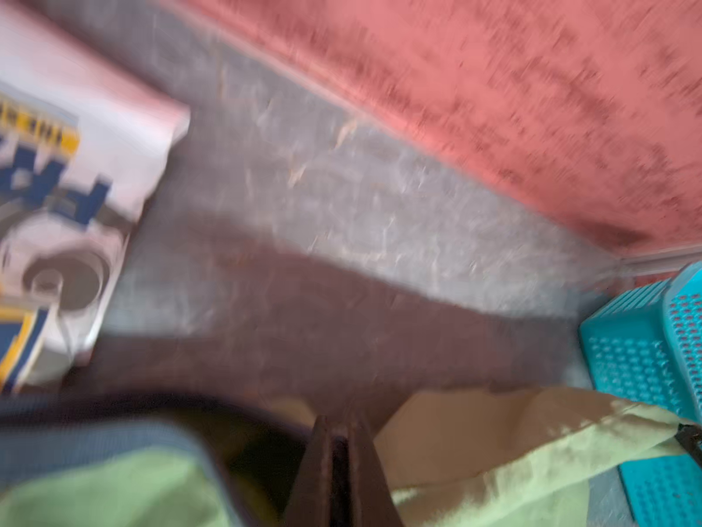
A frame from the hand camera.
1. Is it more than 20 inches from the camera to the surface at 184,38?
No
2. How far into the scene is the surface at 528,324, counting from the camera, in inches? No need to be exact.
15 inches
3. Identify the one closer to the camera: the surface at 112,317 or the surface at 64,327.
The surface at 64,327
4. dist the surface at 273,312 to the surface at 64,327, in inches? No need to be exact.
4 inches
